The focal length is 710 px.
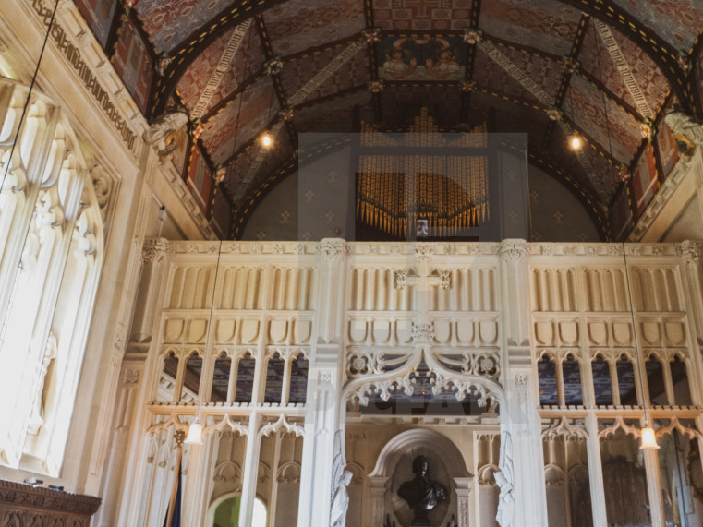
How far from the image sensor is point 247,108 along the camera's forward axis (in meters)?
13.9

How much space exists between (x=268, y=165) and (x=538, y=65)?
20.7 ft

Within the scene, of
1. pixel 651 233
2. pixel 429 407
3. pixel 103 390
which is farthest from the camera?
pixel 429 407

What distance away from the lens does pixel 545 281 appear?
10697 mm

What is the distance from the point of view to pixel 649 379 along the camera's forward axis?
15264 millimetres

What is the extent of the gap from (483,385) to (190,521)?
14.5 ft

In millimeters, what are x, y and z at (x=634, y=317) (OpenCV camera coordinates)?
(4199, 814, 10220)

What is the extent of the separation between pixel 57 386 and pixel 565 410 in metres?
6.70

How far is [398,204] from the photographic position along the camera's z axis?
49.0 ft

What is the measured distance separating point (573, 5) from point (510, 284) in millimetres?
4611

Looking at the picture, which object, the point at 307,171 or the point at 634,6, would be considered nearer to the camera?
the point at 634,6

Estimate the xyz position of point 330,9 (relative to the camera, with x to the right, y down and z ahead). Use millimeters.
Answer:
(-372, -4510, 12438)

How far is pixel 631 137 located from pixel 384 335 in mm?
6123

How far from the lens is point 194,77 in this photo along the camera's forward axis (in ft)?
39.7

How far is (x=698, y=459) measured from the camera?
13.5 meters

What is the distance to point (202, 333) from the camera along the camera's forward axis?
10929 mm

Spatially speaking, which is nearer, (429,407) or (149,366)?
(149,366)

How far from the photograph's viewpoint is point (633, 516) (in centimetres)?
1539

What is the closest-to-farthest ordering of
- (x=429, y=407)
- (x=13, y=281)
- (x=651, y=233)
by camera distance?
(x=13, y=281) < (x=651, y=233) < (x=429, y=407)

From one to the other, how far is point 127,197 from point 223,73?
3.24m

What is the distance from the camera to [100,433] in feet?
31.6

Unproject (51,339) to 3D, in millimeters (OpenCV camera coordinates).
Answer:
(-3643, 914, 9040)

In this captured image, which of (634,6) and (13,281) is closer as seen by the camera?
(13,281)
